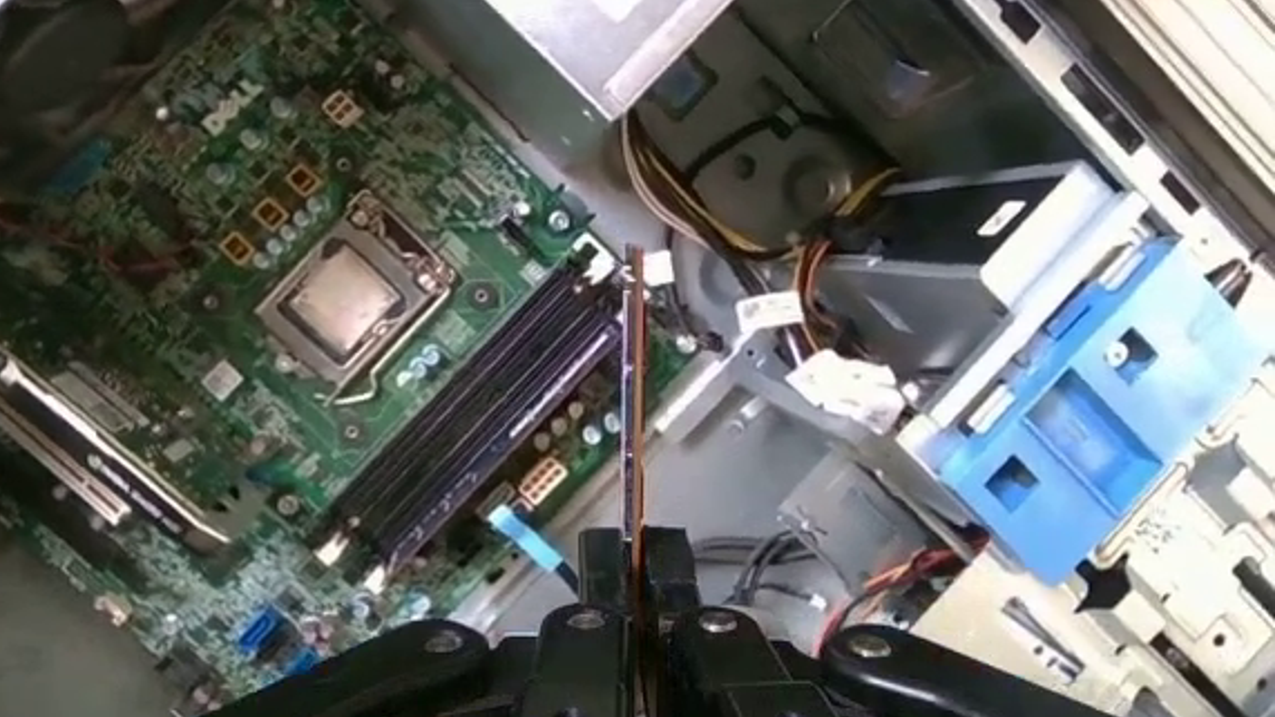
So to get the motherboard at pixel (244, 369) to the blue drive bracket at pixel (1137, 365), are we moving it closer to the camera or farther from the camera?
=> closer
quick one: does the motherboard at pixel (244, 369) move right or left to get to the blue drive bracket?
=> right
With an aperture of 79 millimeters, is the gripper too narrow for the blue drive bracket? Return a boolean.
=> false
